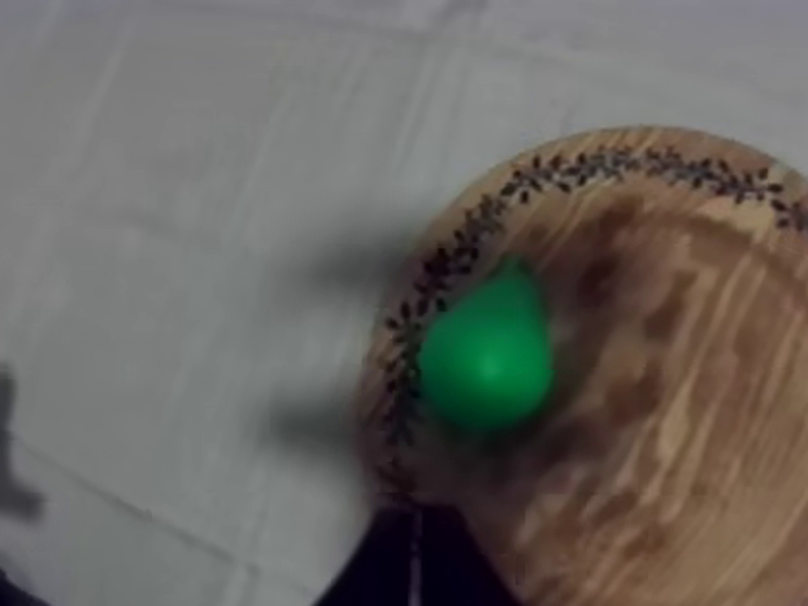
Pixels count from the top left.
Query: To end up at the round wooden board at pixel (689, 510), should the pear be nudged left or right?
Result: right
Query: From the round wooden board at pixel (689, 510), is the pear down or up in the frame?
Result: up
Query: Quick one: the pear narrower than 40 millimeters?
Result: no
